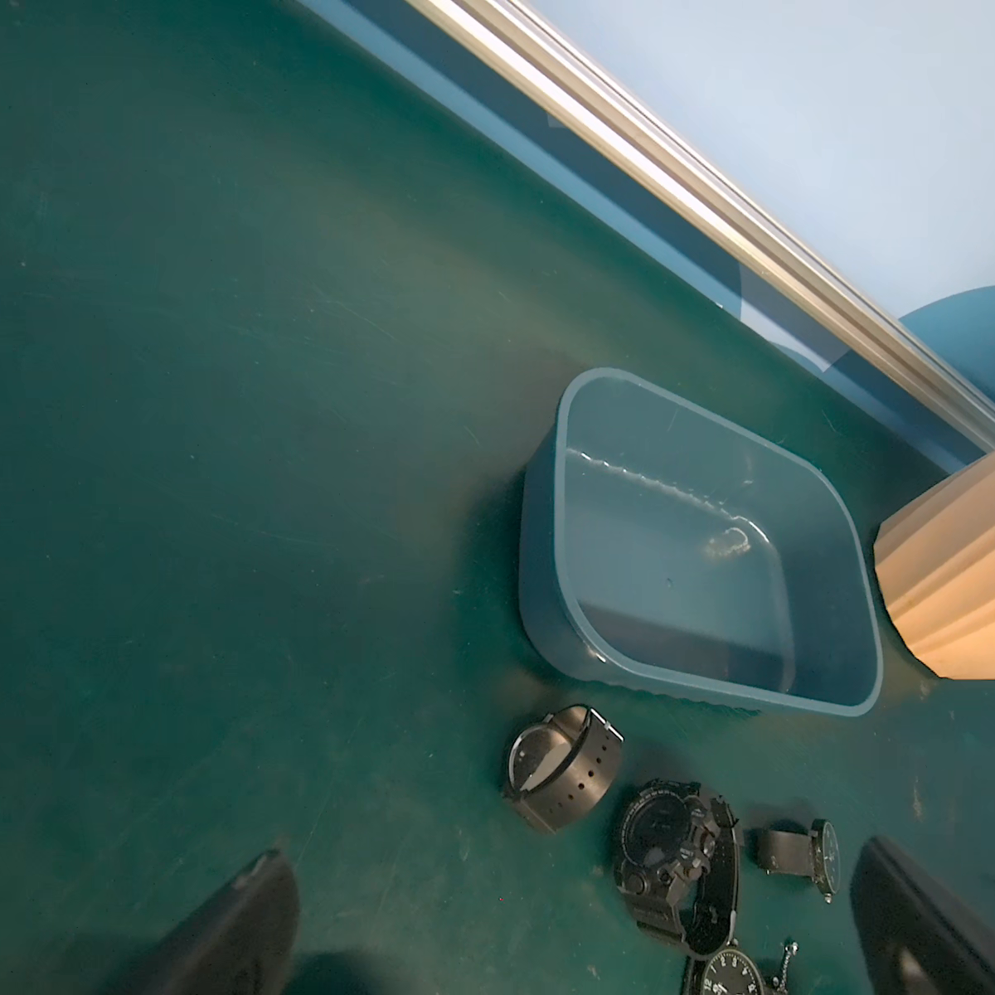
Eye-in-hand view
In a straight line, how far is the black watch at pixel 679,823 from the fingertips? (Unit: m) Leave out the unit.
0.191

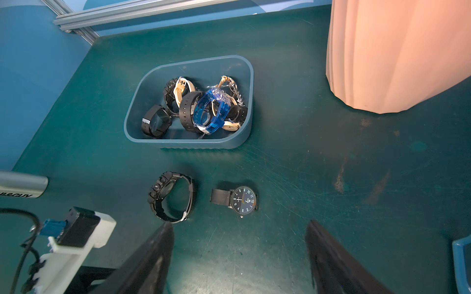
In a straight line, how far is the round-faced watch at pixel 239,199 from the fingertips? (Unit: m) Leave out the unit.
0.165

